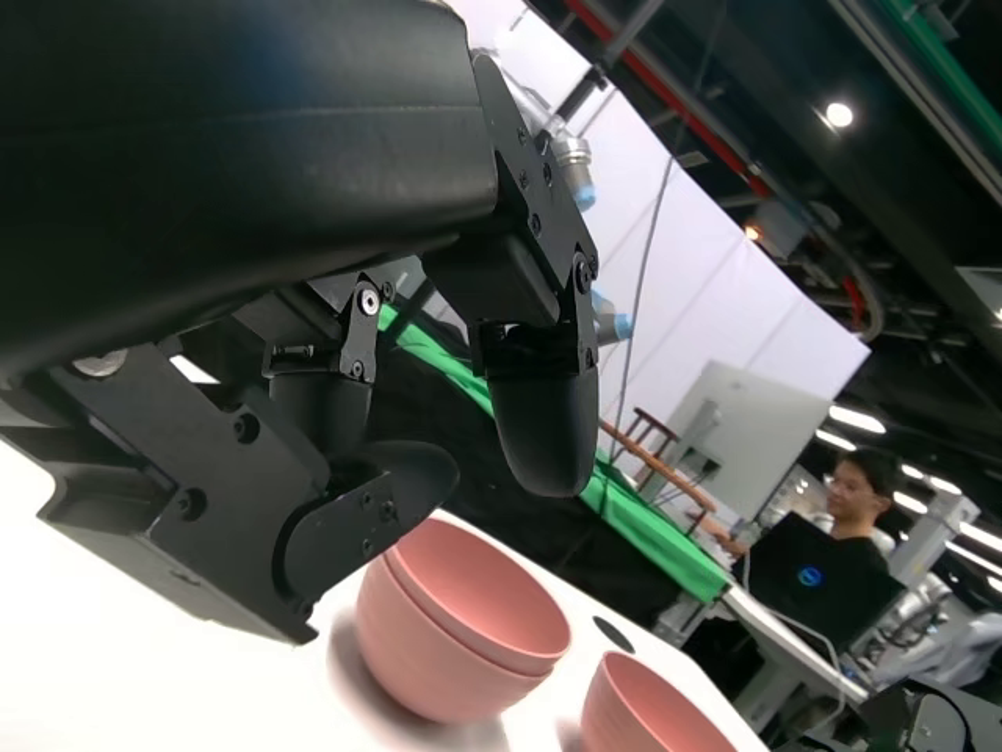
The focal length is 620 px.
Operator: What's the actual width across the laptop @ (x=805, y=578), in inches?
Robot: About 8.8 inches
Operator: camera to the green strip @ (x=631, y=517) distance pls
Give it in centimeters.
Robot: About 114.4 centimeters
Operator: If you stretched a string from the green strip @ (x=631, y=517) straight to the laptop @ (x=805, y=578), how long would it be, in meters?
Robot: About 0.788 meters
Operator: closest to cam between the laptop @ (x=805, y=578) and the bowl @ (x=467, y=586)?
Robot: The bowl
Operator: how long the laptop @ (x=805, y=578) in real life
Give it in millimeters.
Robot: About 362 millimeters
